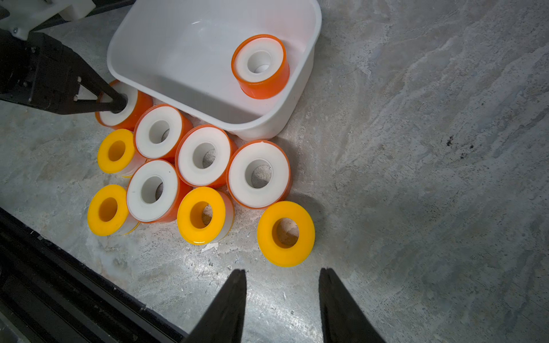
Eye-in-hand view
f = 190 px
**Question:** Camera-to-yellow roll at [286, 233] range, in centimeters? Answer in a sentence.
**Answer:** Its depth is about 20.9 centimeters.

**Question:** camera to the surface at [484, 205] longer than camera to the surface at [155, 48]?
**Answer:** No.

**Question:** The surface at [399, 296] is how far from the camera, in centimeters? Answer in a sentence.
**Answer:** That's 17.9 centimeters.

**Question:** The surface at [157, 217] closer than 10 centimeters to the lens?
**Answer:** No.

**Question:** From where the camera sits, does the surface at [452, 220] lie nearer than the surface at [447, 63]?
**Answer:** Yes.

